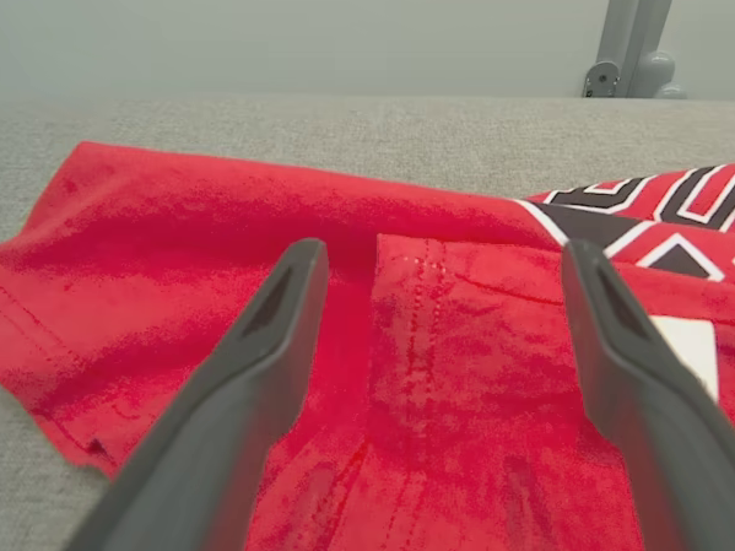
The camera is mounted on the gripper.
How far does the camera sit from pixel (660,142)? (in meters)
0.269 m
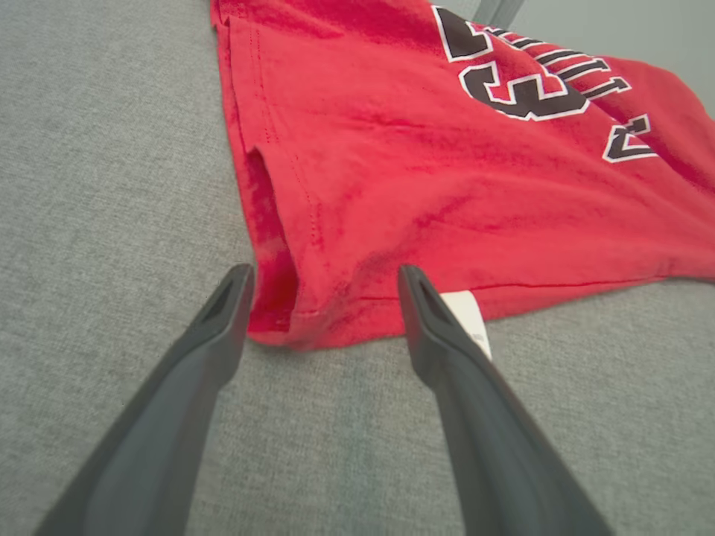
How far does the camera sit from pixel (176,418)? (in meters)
0.061 m
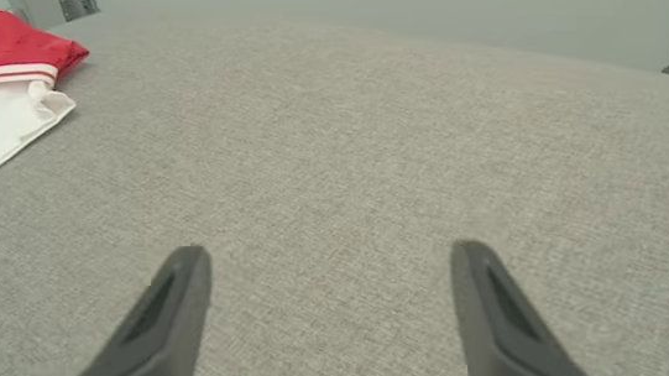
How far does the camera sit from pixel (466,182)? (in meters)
0.269 m
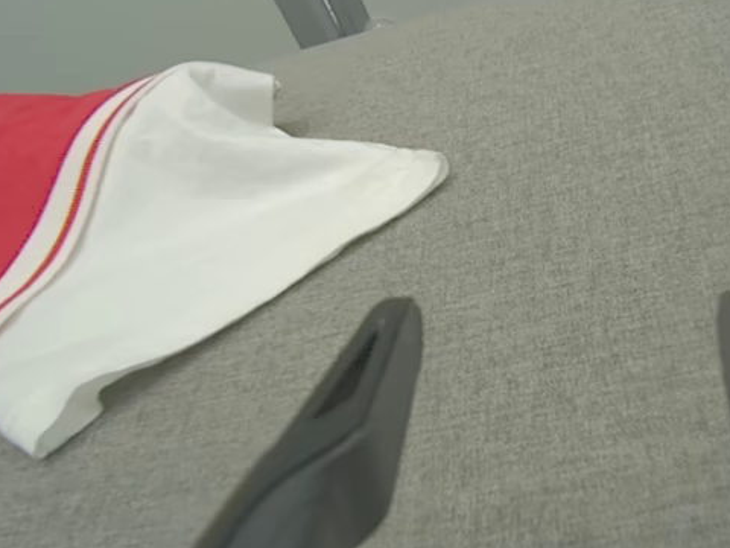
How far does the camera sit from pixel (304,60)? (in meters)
0.369 m
